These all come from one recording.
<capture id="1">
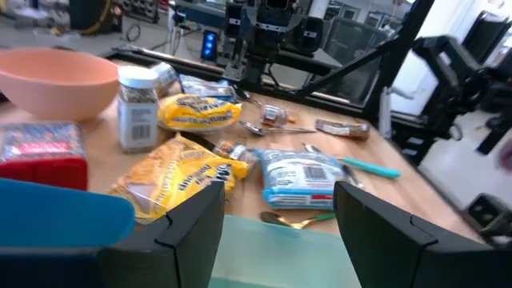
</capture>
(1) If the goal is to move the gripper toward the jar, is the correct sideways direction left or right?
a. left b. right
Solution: a.
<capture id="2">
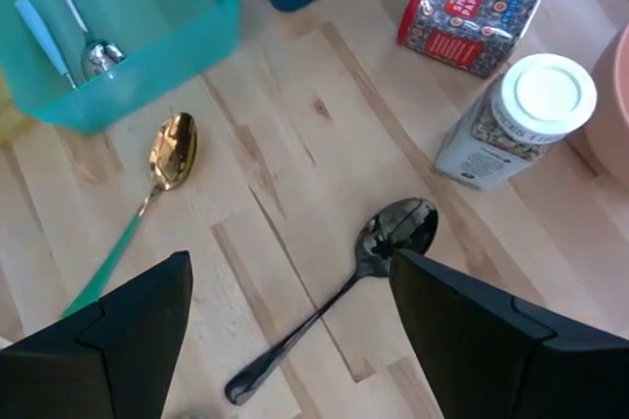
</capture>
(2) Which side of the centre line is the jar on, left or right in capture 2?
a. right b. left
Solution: a.
